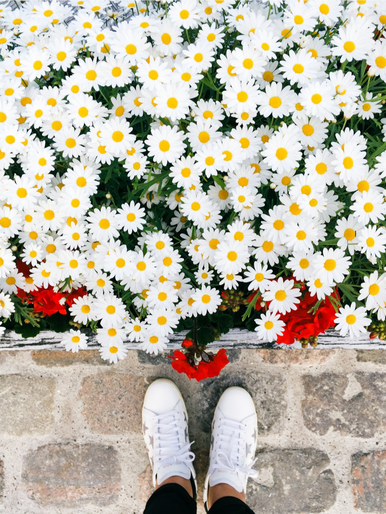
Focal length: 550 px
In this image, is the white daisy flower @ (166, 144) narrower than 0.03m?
No.
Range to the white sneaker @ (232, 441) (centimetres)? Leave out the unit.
112.1
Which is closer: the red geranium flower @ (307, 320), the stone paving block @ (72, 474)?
red geranium flower
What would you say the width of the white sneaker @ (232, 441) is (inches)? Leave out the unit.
3.6
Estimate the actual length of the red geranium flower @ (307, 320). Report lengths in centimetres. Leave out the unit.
12.1
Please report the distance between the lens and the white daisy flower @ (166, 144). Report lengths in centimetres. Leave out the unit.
80.5
